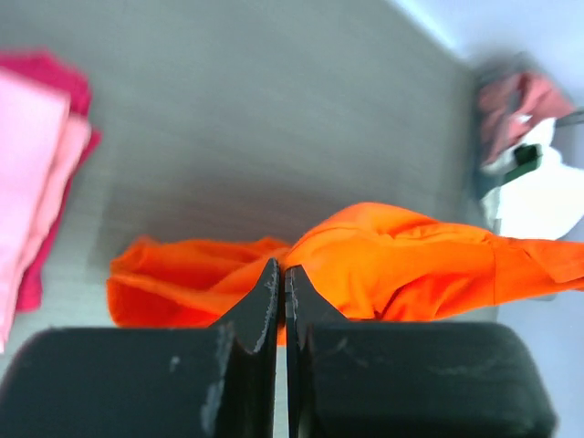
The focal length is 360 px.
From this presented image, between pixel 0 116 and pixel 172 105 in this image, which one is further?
pixel 172 105

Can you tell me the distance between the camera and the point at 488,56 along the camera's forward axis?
645 millimetres

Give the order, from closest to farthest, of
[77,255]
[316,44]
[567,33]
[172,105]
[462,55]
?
[77,255], [172,105], [316,44], [567,33], [462,55]

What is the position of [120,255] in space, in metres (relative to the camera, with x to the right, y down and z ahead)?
(-0.161, 0.032, 0.333)

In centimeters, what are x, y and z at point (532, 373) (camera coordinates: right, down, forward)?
(2.1, 1.4, 3.2)

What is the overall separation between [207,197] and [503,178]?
0.563m

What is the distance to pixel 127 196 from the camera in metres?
0.338

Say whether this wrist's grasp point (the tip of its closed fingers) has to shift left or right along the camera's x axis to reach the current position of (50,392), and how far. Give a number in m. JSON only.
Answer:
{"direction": "left", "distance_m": 0.017}

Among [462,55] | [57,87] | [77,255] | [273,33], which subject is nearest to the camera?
[57,87]

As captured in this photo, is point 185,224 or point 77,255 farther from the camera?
point 185,224

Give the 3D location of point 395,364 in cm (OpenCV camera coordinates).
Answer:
(0.9, 1.3, 3.2)

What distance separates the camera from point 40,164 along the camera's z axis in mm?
253

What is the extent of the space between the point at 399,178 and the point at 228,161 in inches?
11.52

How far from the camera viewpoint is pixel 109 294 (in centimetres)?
31.2

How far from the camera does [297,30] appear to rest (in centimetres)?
44.3

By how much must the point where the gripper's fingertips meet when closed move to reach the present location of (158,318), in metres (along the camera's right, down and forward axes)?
(-0.112, 0.066, 0.156)

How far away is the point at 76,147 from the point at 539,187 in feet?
2.517

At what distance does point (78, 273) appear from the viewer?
316 millimetres

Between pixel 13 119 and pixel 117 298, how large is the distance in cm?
15.8

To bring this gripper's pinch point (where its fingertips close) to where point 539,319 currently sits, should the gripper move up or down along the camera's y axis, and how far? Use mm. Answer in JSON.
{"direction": "down", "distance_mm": 192}

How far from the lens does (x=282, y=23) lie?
43.1 centimetres

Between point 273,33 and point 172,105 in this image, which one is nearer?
point 172,105

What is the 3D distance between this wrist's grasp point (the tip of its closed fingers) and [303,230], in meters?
0.311

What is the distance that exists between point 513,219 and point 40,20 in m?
0.784

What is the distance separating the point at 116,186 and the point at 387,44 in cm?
44.0

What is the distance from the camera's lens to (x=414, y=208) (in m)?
0.592

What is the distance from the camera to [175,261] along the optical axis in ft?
1.075
